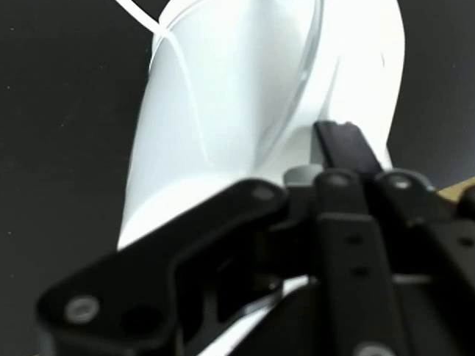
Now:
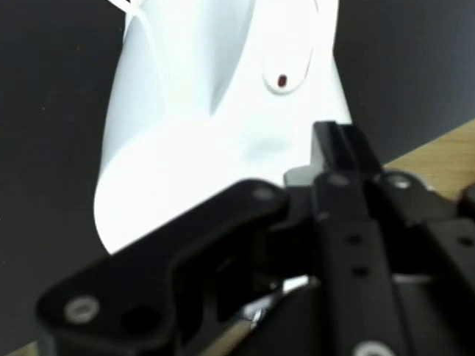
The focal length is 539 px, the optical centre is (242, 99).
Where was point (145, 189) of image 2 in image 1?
hidden
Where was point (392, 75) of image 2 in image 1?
[426, 110]
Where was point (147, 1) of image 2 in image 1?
[179, 24]
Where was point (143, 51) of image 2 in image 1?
[173, 81]
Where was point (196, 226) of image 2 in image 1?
on the gripper
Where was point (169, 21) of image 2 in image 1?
[202, 51]
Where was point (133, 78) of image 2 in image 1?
[162, 111]
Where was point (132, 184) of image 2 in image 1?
hidden
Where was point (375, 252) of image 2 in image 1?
on the gripper
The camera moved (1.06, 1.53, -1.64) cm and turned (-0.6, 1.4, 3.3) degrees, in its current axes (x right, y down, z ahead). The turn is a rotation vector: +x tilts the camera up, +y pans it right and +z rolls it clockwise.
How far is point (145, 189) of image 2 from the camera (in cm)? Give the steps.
Match in image 1: hidden, so can't triangulate
Depth ≈ 22.0 cm
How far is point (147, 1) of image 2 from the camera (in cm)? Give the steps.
Match in image 1: (179, 24)
Lens distortion: small
With the camera's turn undone = (179, 24) rotated by (0.6, -1.4, -3.3) degrees = (161, 22)
Shift in y = 22 - 1 = 21 px
Pixels from centre = 22 - 99 = -77 px
Depth = (focal length × move down - pixels from centre × move ahead) / shift = (539 × 1.53 - (-77) × (-1.64)) / 21 = (824.67 - 126.28) / 21 = 698.39 / 21 = 33.3 cm
